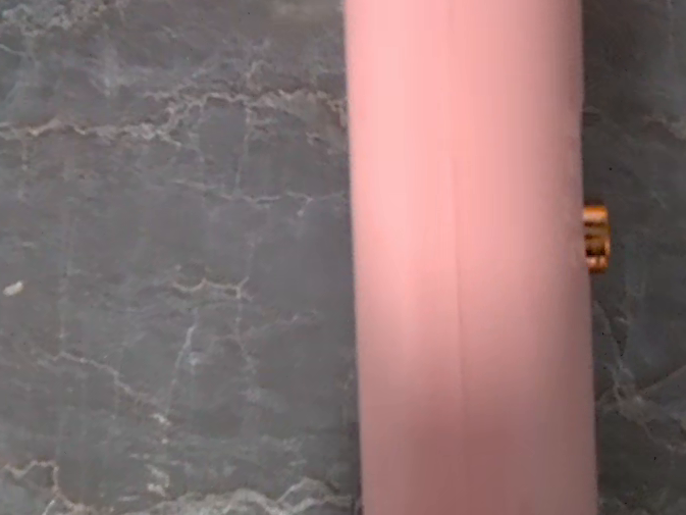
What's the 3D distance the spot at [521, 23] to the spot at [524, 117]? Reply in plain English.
The distance is about 1.1 centimetres.
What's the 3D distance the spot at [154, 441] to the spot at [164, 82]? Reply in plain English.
The distance is about 6.3 centimetres.
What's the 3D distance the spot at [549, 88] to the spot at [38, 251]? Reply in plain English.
The distance is about 10.4 centimetres.
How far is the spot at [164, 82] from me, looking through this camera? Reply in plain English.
Roughly 14.4 centimetres from the viewpoint.
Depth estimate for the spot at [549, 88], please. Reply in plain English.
Approximately 8.7 centimetres.
